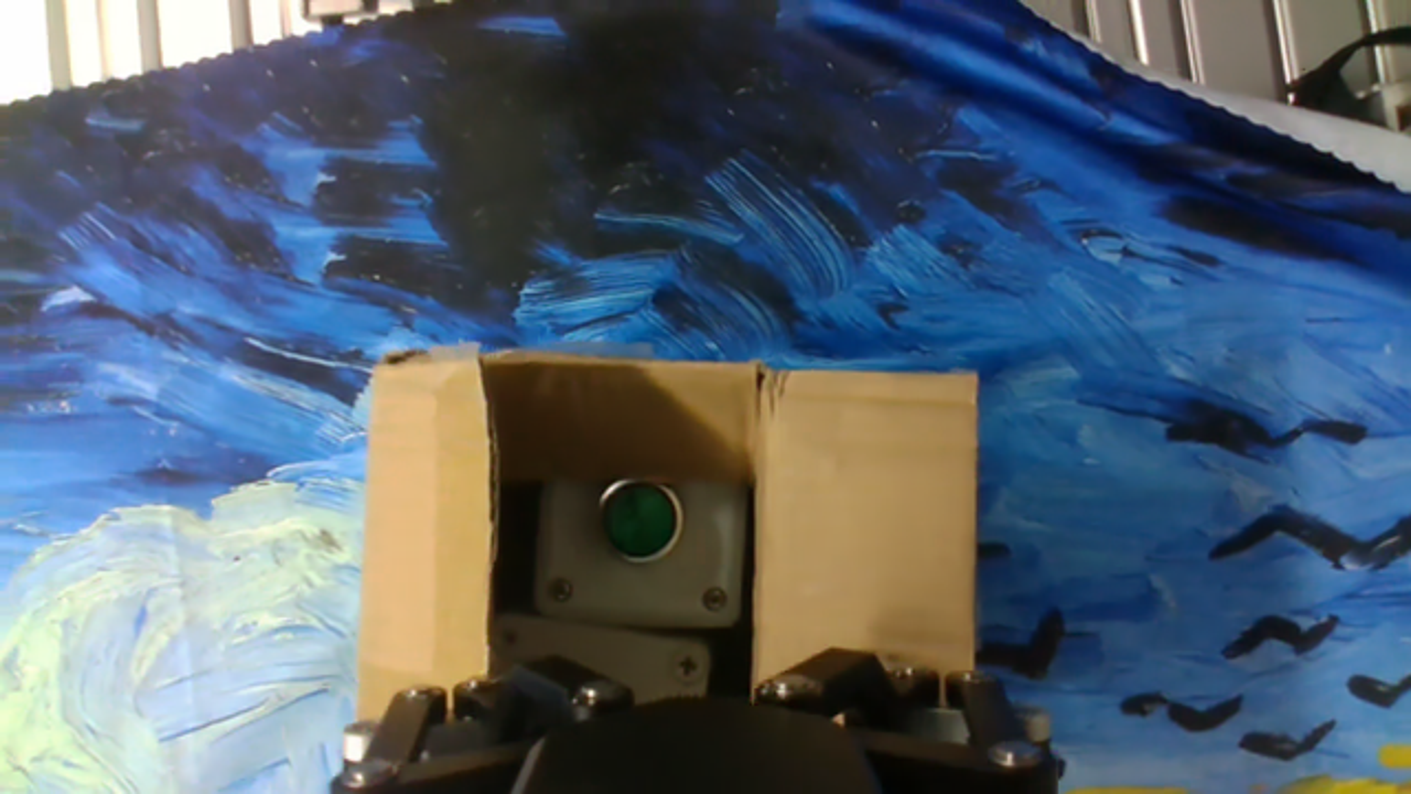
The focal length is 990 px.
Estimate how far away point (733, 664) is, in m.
0.336
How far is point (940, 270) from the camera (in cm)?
41.3
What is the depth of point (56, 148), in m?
0.423
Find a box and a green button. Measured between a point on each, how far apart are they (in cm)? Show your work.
Box: at (849, 442), depth: about 26.7 cm
Green button: at (640, 506), depth: about 33.1 cm
Offset across the image: about 6.6 cm
Depth offset = 33.1 - 26.7 = 6.4 cm
Total distance = sqrt(offset across the image^2 + depth offset^2) = sqrt(6.6^2 + 6.4^2) = 9.2 cm
